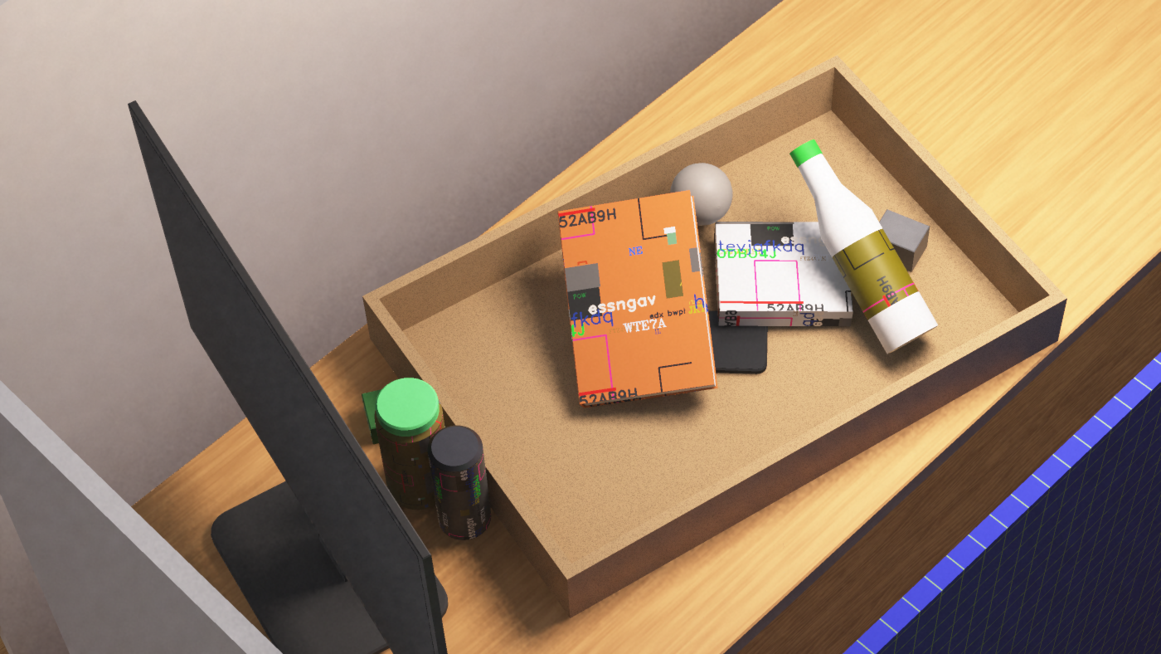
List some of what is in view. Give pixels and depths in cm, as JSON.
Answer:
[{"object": "monitor", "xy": [332, 504], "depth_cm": 213.2}, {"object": "bottle", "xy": [864, 255], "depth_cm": 244.0}]

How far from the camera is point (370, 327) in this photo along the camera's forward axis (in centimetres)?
249.4

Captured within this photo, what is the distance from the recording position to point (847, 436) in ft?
7.79

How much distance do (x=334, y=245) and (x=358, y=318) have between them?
17.2 cm

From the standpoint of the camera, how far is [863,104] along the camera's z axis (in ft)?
8.54

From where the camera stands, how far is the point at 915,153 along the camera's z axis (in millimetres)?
2548

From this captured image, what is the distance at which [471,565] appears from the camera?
235.4 centimetres

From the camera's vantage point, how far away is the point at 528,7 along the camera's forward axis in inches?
118.75

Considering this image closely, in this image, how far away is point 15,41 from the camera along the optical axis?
2376mm

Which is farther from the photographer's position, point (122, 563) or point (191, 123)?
point (191, 123)

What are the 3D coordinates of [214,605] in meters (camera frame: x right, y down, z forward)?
(-0.293, 0.223, 1.910)

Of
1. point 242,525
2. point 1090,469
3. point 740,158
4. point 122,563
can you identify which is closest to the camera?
point 122,563

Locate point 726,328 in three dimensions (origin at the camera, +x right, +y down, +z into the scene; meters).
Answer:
(0.152, 0.001, 2.499)

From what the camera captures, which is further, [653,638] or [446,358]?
[446,358]

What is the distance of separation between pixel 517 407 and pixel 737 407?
0.23 meters

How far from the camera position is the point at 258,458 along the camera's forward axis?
95.92 inches

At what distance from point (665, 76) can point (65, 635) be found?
1.31 m

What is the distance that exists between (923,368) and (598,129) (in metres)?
1.04
